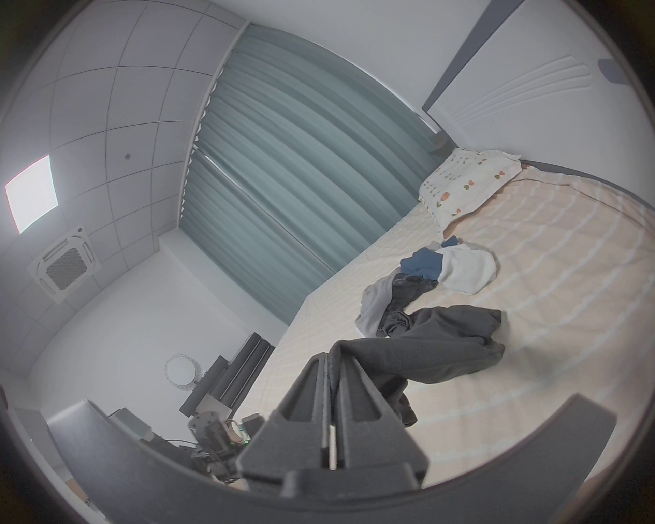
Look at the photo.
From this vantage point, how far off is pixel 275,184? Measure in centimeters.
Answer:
It's roughly 175.3cm from the lens.
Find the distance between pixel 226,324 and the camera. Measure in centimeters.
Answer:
269.5cm, roughly.
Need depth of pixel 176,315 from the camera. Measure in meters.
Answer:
Approximately 2.282m.
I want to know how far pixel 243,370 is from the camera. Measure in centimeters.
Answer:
Somewhere near 225.6cm.
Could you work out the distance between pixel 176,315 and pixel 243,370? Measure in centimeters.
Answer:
Somewhere around 142.5cm.
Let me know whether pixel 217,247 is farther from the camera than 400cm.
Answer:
no
